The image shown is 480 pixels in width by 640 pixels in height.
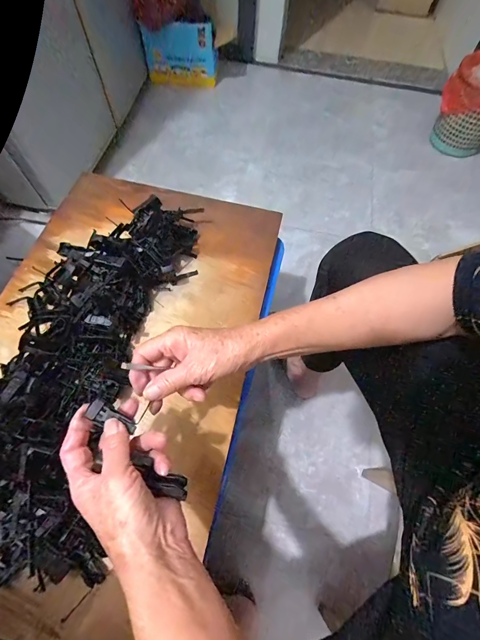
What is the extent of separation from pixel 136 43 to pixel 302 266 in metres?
0.996

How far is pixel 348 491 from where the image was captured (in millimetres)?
659

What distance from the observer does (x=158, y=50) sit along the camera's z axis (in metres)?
1.099

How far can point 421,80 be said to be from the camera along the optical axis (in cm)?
129.3

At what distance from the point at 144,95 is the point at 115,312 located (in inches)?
44.63

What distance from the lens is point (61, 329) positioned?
1.315 ft

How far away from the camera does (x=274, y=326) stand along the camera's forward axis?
30.3 centimetres

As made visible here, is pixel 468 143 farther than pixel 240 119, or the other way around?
pixel 240 119

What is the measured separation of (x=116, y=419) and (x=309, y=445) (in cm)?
53.1

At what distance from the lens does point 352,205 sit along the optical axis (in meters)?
0.999

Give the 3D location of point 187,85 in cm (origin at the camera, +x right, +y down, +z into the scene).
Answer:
(-20.8, -91.9, 119.0)

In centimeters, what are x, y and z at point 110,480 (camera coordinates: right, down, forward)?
(-9.7, 12.1, 22.8)

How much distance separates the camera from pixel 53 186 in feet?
2.882

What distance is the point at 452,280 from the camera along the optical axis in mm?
292

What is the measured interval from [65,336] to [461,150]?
1363 millimetres

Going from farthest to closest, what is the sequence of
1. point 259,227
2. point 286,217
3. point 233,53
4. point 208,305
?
point 233,53, point 286,217, point 259,227, point 208,305

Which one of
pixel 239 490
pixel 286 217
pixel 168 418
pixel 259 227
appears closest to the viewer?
pixel 168 418

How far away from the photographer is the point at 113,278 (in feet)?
1.422

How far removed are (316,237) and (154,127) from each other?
0.775 meters

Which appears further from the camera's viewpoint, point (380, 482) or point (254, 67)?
point (254, 67)

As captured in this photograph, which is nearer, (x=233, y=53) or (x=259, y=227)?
(x=259, y=227)

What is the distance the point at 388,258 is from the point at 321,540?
0.571 m

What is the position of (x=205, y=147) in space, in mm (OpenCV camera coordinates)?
(-120, -600, 1058)
